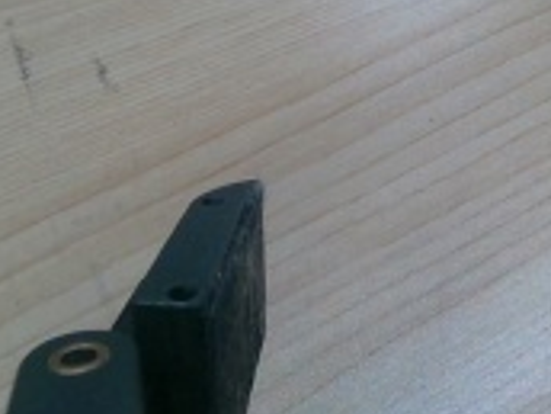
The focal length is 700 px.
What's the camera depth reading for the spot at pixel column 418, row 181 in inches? 7 inches
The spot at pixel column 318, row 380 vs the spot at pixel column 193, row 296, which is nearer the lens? The spot at pixel column 193, row 296
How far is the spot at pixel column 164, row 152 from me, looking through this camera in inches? 7 inches
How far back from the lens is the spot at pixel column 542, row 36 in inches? 8 inches
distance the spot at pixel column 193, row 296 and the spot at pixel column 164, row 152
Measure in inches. 5 inches
